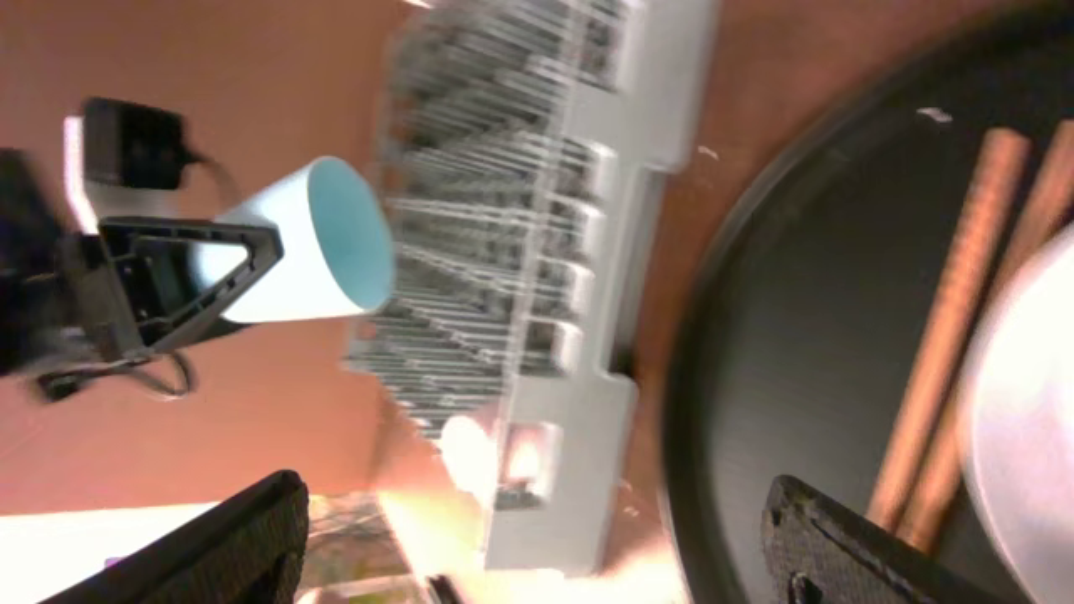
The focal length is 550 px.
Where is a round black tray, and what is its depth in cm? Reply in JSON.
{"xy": [802, 324], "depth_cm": 29.1}
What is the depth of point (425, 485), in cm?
73.9
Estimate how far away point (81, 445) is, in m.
0.75
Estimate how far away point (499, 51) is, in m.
0.51
